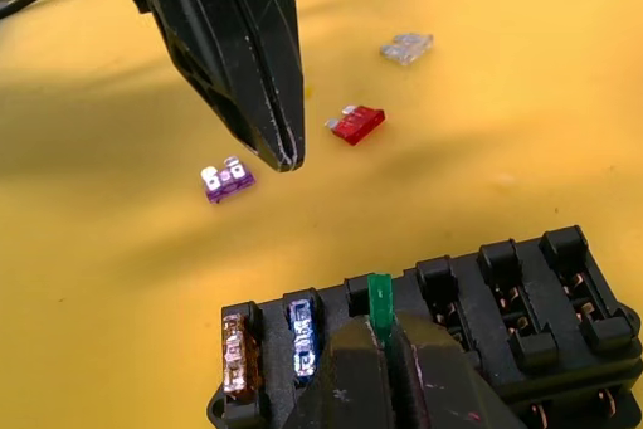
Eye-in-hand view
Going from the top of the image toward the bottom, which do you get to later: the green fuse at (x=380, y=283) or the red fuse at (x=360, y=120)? the green fuse
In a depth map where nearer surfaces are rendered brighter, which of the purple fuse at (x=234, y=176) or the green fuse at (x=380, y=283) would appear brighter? the green fuse
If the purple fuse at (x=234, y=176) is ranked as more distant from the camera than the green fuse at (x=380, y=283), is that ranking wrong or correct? correct
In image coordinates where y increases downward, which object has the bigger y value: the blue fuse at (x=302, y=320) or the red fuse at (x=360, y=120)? the blue fuse
